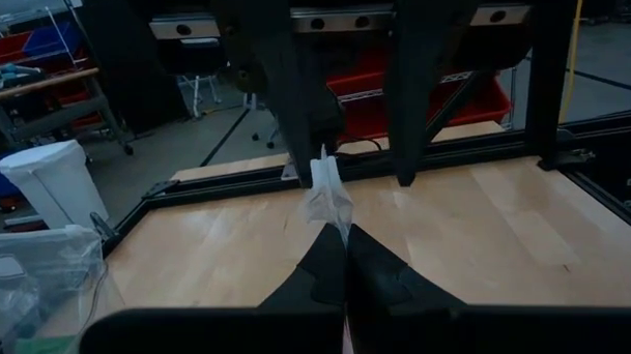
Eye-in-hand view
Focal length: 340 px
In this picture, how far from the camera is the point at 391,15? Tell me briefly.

Estimated at 0.15 meters.

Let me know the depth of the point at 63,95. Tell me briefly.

It's 3.51 meters away.

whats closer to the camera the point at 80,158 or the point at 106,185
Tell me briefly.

Closer: the point at 80,158

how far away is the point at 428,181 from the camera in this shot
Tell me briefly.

About 0.55 meters.

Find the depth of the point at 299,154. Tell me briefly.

0.12 meters or so.

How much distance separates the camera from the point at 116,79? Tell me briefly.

Approximately 3.93 meters.

